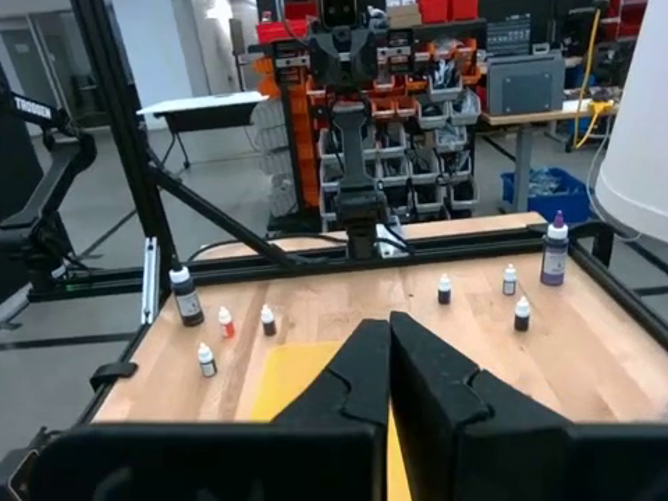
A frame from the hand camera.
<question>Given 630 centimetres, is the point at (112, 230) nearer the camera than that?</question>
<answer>Yes</answer>
